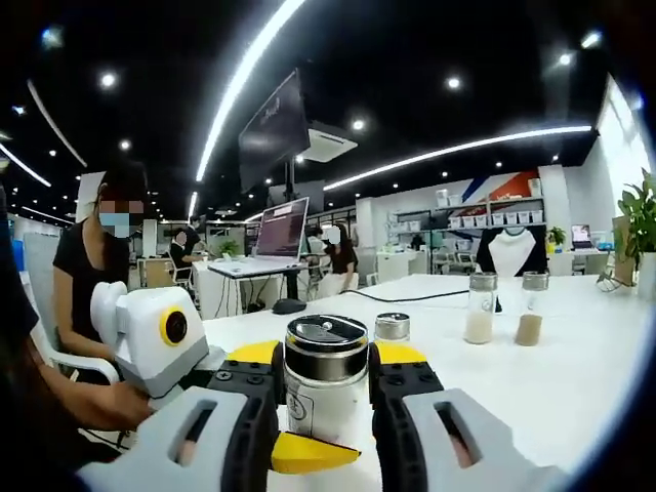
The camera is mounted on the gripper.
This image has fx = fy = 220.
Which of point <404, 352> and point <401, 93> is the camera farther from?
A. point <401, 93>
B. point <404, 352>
A

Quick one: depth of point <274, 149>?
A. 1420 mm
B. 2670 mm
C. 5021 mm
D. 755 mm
D

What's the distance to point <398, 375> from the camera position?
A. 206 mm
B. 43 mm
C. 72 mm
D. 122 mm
C

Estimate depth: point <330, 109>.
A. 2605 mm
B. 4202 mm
A

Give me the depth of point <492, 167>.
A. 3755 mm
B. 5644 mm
A

